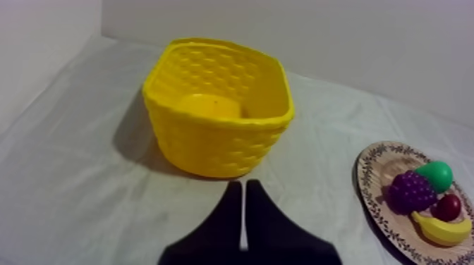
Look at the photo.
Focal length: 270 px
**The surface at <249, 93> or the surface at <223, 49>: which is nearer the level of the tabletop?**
The surface at <249, 93>

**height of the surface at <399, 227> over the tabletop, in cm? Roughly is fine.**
0 centimeters

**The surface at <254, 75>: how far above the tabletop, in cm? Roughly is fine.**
7 centimeters

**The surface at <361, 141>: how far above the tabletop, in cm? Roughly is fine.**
0 centimeters

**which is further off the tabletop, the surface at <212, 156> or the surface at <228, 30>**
The surface at <228, 30>

